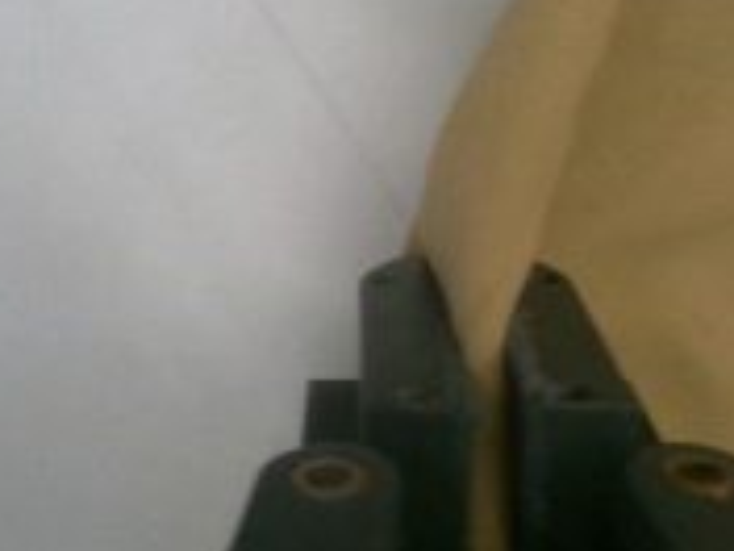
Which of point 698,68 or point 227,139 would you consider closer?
point 698,68

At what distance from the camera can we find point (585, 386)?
0.251 ft

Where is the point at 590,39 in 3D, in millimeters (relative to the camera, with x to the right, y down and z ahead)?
(26, -27, 104)

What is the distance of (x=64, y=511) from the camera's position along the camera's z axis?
11.3 centimetres

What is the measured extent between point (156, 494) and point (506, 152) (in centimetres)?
6.0

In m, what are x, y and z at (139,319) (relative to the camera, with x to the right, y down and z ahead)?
(-0.030, 0.006, 0.120)

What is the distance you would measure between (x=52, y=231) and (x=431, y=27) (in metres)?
0.060

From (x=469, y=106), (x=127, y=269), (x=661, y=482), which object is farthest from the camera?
(x=127, y=269)

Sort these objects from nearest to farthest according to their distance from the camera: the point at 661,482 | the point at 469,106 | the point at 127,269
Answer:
the point at 661,482 → the point at 469,106 → the point at 127,269

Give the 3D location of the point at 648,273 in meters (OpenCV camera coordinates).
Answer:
(0.031, 0.000, 0.099)

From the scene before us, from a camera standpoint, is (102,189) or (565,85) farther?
(102,189)

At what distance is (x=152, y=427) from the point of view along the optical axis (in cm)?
11.6

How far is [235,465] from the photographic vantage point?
4.51 inches

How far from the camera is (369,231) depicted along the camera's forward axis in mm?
123

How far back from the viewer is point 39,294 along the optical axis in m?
0.121

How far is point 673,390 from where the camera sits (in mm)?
95

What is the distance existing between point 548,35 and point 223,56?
0.050 meters

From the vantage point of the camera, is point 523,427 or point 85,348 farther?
point 85,348

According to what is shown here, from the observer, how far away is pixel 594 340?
8.4 centimetres

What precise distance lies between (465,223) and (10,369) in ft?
0.209

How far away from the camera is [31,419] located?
116mm

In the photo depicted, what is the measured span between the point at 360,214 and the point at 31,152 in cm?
4.7
